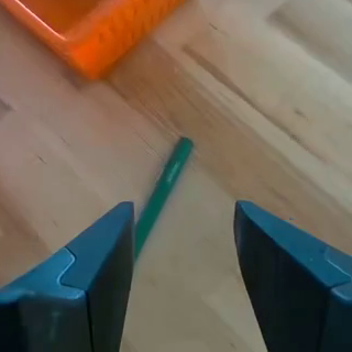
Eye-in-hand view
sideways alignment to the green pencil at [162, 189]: 8 mm left.
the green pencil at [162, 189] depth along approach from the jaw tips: 60 mm.
